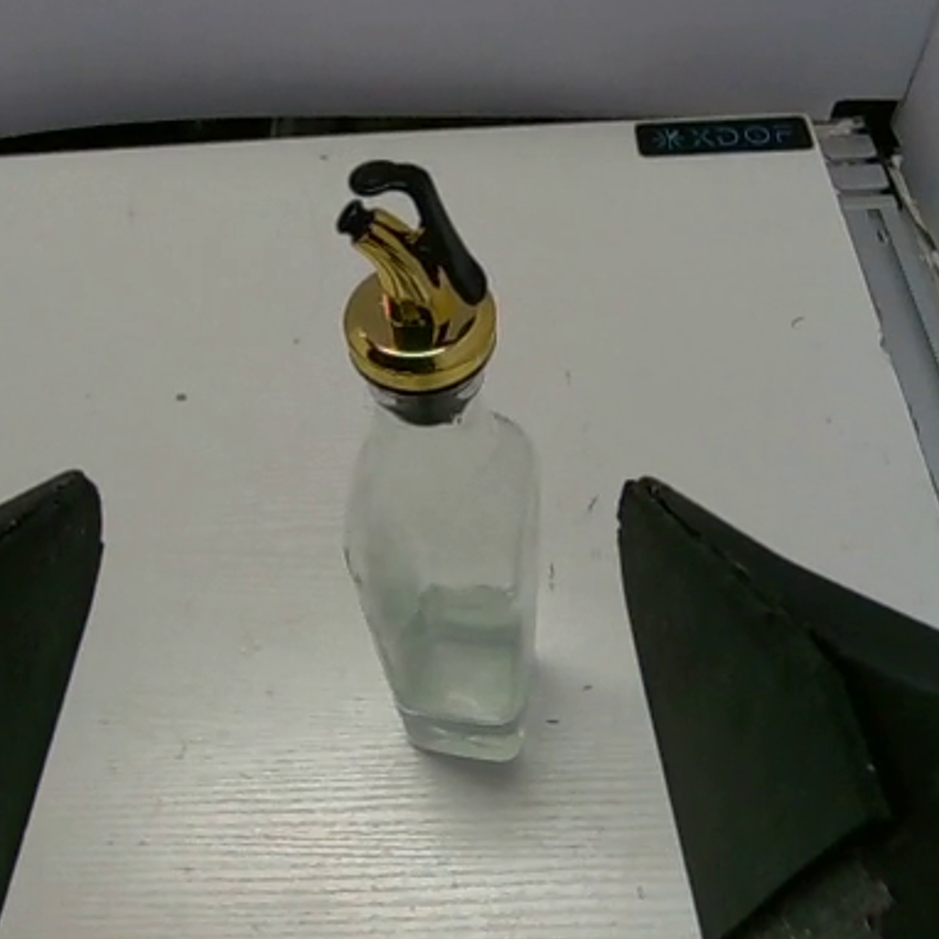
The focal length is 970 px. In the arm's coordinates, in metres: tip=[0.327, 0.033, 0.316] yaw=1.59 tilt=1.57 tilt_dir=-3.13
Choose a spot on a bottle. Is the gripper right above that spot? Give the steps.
Bottle: at (443, 497)
Going straight down, the gripper lands at: (470, 900)
Offset right in the picture ~ 0.007 m (measured parallel to the ground, though from here the point appears left of the landing spot)
Offset up in the picture ~ 0.060 m
Picture right, in the arm's axes = (cos(yaw), sin(yaw)) = (cos(1.59), sin(1.59)) = (-0.019, 1.000)
Picture up, in the arm's axes = (-sin(yaw), cos(yaw)) = (-1.000, -0.019)
Move = offset right * picture right + offset up * picture up = 0.007 * (-0.019, 1.000) + 0.060 * (-1.000, -0.019) = (-0.060, 0.006) m
Target = tip + move = (0.327, 0.033) + (-0.060, 0.006) = (0.267, 0.039) m
Distance to move = sqrt((-0.060)**2 + 0.006**2) = 0.060 m
Lined up (within 0.02 m)? 0.060 >= 0.02, so no
